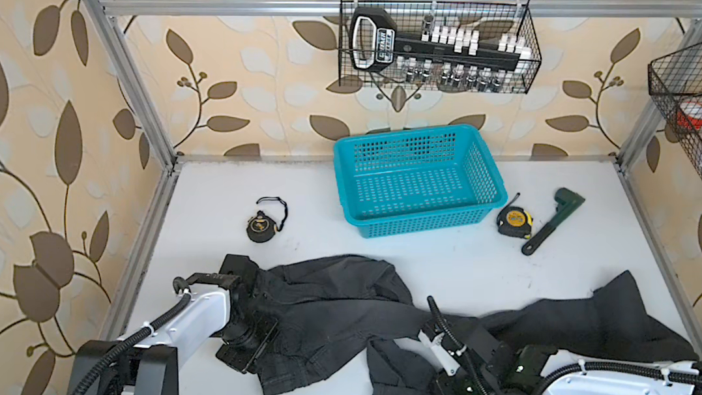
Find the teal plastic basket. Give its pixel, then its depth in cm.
(419, 180), 119.2 cm
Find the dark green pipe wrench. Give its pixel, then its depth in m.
(568, 201), 1.125 m
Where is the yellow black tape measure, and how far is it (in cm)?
(514, 221), 106.9 cm
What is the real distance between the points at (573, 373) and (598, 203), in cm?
67.7
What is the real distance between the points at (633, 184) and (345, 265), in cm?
80.8
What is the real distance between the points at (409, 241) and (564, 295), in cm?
33.7
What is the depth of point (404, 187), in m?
1.176
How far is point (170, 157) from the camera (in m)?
1.248
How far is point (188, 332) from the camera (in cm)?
55.5
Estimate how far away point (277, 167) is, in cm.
122.7
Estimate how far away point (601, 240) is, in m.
1.070
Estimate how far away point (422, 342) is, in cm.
82.2
